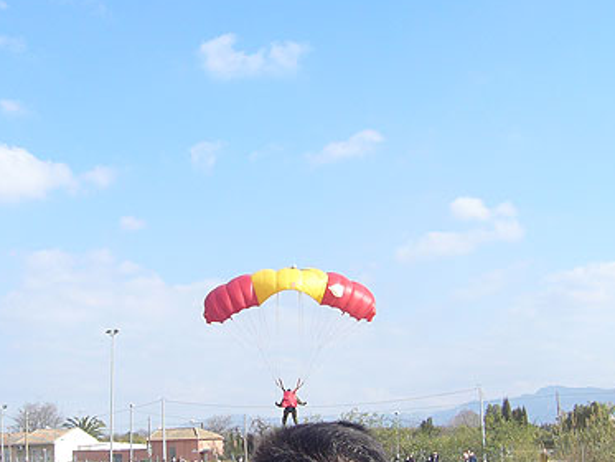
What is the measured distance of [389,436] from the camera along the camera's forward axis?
6128 centimetres

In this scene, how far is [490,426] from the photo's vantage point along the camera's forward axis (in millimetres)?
61678

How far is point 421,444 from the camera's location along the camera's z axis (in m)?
59.5

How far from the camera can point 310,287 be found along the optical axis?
1034 inches

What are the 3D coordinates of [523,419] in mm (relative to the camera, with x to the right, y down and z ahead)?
(19563, 17160, 77723)

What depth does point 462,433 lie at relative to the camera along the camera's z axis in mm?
64288

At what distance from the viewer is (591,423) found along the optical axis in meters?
57.1

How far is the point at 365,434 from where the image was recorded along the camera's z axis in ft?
7.06

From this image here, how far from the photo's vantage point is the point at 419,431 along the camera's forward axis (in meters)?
67.8

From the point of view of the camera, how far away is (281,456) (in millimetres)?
2013

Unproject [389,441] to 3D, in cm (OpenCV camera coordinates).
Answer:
(581, 1484, 5995)
